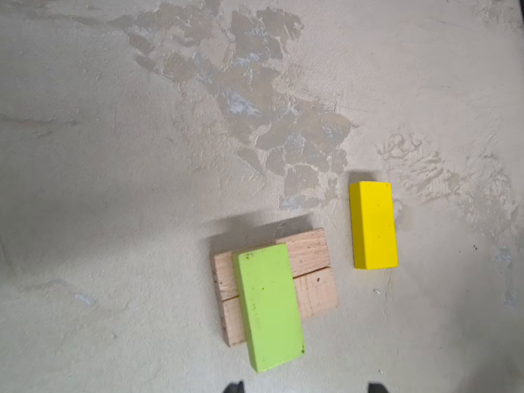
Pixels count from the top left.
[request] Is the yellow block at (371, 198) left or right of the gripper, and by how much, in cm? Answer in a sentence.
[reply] In the left-right direction, the yellow block at (371, 198) is displaced from the claw by 5.2 cm to the right.
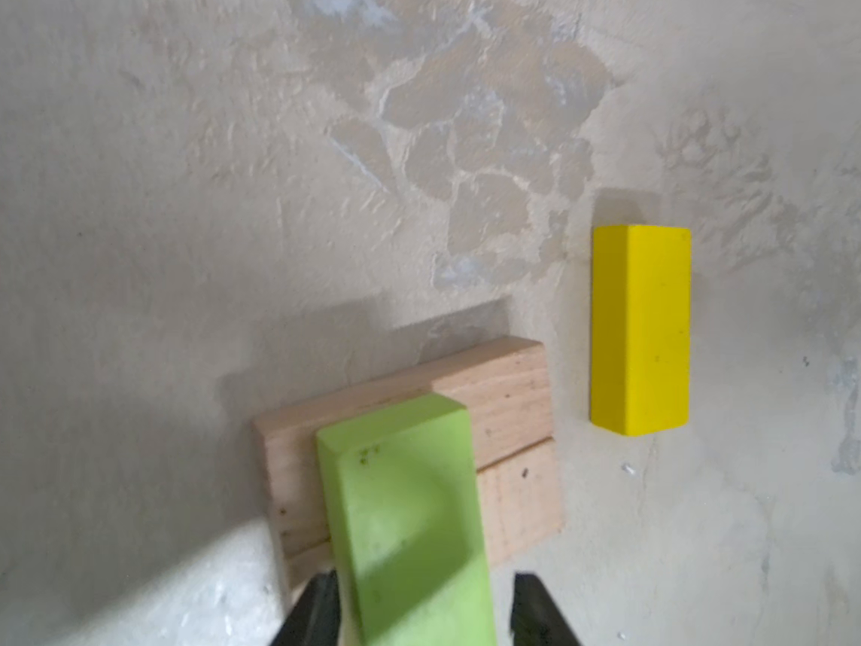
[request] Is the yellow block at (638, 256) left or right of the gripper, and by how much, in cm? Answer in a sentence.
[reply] In the left-right direction, the yellow block at (638, 256) is displaced from the claw by 6.6 cm to the right.
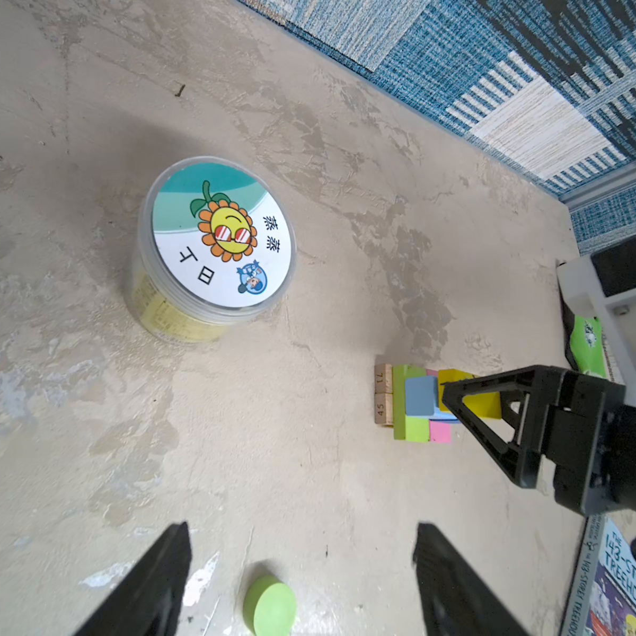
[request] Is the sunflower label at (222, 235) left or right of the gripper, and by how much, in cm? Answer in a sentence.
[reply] In the left-right direction, the sunflower label at (222, 235) is displaced from the claw by 3.9 cm to the left.
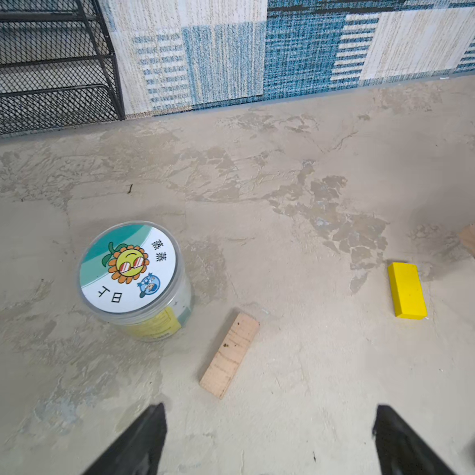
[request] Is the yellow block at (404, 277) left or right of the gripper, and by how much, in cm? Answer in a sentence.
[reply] In the left-right direction, the yellow block at (404, 277) is displaced from the claw by 16.5 cm to the right.
